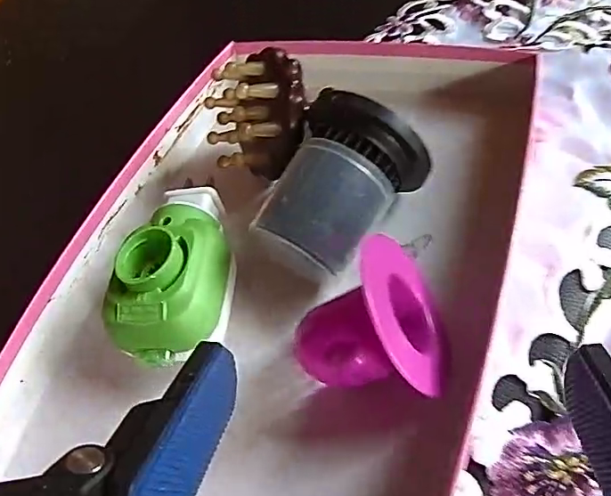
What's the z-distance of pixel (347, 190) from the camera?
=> 0.203 m
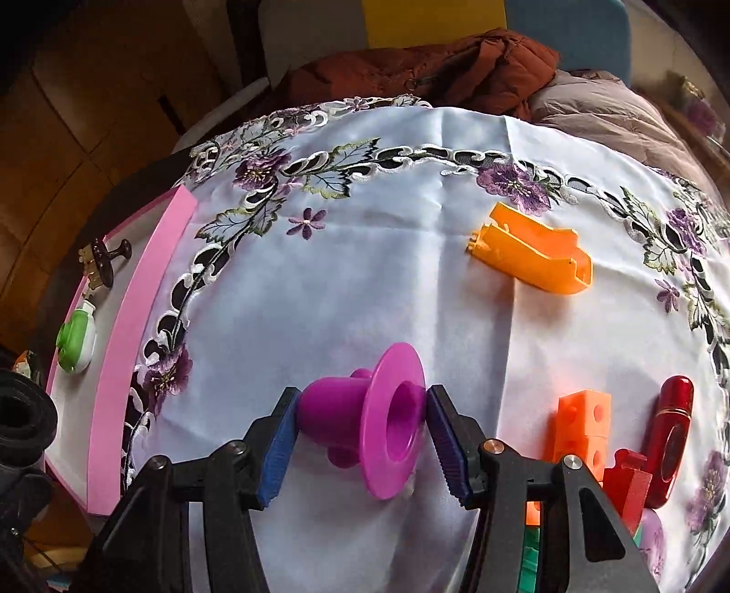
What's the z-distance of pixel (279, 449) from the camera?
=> 0.085 m
